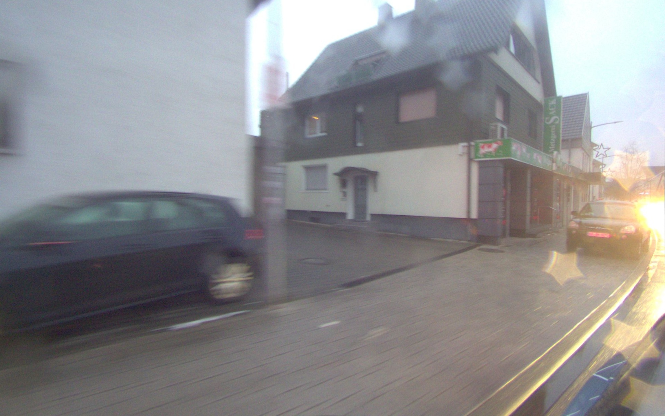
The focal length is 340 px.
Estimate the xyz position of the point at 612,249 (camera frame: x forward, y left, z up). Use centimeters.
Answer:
(979, -811, -125)

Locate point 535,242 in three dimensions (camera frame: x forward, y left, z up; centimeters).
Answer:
(1237, -747, -133)

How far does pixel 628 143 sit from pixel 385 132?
21464 millimetres

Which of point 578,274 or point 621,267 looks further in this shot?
point 621,267

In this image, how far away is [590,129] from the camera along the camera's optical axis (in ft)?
91.6

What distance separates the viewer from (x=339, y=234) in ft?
44.0

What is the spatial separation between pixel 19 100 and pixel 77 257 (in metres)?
3.70

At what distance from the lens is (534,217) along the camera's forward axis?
57.5 ft

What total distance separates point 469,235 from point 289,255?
744 cm

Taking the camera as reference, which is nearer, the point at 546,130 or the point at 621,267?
the point at 621,267

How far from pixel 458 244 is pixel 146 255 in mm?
9618

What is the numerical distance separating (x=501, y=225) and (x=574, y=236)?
3.35 m

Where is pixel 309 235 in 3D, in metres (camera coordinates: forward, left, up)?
(12.90, 0.69, -1.12)

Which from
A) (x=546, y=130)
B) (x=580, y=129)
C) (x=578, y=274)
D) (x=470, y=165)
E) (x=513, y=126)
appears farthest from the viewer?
(x=580, y=129)

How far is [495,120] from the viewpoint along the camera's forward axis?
12737mm

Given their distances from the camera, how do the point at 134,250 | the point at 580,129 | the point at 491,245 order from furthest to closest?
the point at 580,129
the point at 491,245
the point at 134,250

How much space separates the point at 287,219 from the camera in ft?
61.1

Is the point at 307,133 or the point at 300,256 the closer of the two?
the point at 300,256

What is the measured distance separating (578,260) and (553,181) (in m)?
10.3

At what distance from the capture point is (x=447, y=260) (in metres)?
8.15

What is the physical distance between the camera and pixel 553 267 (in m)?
8.07

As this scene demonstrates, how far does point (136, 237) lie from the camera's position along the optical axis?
361 centimetres

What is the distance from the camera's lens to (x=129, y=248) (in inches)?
139
